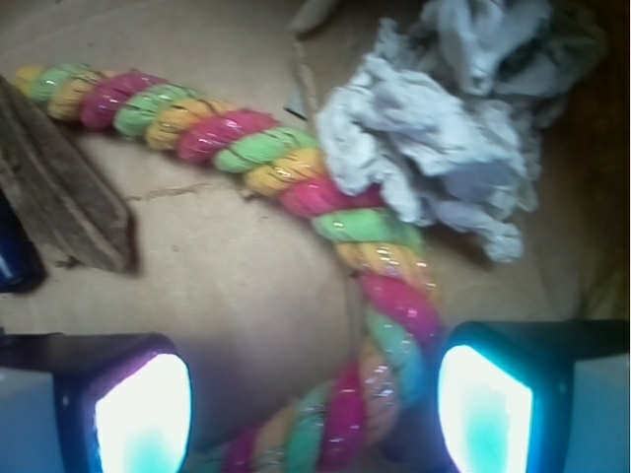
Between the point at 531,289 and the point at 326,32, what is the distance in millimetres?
91

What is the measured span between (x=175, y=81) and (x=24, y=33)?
5.9 cm

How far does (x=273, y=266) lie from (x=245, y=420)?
4.3 cm

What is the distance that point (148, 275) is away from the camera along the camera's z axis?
3.55 inches

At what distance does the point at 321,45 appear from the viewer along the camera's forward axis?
0.088 meters

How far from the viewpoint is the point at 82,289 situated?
0.294 feet

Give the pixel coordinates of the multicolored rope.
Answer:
(295, 176)

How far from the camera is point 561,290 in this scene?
85 millimetres

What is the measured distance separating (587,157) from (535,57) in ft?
0.137

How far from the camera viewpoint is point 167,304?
0.295 feet

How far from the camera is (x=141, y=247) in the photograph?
91 millimetres

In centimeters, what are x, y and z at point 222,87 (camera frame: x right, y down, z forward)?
(-2.2, -4.4, 9.1)

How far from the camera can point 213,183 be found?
0.091 metres

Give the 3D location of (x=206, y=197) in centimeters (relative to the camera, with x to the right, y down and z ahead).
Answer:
(-2.6, -1.2, 9.1)

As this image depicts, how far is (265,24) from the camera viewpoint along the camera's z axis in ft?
0.297
